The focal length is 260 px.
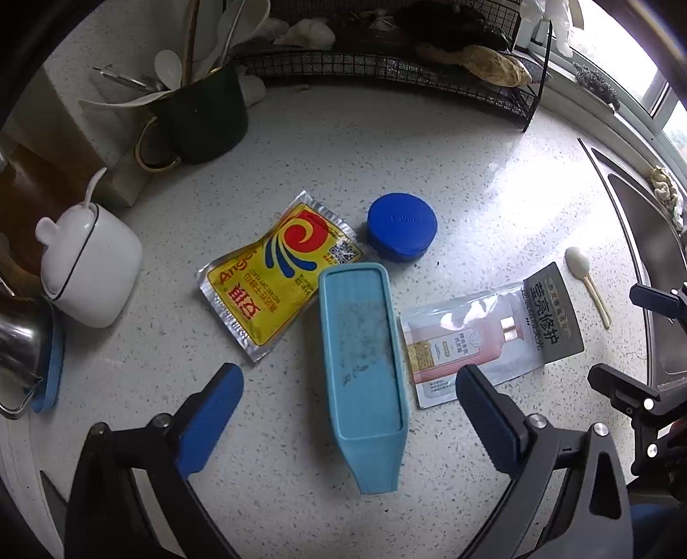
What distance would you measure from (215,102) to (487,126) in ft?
0.963

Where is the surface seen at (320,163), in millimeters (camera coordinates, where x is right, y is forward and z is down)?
(-23, 204, -105)

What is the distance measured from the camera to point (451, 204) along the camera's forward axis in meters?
0.188

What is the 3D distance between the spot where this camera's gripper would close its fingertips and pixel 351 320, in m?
0.019

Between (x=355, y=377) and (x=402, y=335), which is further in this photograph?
(x=402, y=335)

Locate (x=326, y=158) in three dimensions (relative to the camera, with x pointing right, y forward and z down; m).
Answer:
(-0.018, 0.206, -0.111)

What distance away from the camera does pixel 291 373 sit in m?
0.144

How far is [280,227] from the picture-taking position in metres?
0.169

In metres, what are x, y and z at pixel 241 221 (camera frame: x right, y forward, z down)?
(-0.081, 0.183, -0.051)

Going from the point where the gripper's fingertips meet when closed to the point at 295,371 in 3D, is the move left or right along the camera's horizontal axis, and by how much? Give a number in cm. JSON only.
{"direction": "left", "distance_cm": 3.0}

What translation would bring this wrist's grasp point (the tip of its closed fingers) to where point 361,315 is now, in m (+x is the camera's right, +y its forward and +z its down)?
(0.007, 0.000, -0.021)

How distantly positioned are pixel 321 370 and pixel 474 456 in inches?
4.35

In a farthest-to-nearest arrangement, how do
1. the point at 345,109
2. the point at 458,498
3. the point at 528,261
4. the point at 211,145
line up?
the point at 345,109 > the point at 211,145 > the point at 528,261 > the point at 458,498

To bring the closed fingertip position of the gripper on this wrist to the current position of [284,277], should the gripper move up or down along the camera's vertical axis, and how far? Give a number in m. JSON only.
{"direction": "up", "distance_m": 0.041}

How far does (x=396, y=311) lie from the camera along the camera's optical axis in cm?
15.7

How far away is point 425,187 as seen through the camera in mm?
193

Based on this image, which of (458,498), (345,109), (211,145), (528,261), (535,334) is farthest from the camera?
(345,109)

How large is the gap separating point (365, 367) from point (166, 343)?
13.8 centimetres

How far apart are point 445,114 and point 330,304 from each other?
265 millimetres

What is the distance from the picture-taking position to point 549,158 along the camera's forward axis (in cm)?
22.3

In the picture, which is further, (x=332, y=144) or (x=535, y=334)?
(x=332, y=144)

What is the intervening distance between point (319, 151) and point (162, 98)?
0.152m

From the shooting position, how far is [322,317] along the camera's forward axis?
0.131 meters

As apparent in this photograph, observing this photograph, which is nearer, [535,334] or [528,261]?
[535,334]

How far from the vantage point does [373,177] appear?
0.197 metres

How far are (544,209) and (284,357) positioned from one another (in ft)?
0.845

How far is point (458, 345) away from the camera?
0.486 ft
